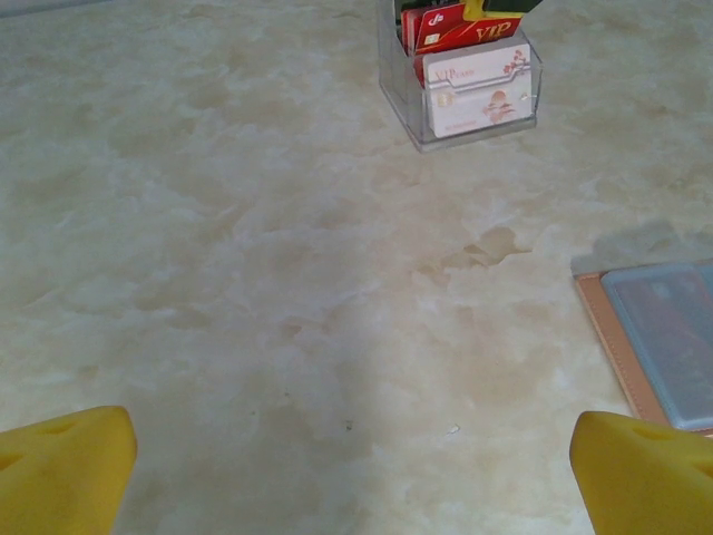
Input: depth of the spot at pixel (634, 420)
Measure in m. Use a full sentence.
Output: The camera is separated from the spot at pixel (634, 420) by 0.08 m.
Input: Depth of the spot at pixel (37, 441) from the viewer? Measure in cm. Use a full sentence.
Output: The camera sees the spot at pixel (37, 441) at a depth of 7 cm.
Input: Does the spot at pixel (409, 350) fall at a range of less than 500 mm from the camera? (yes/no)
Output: Yes.
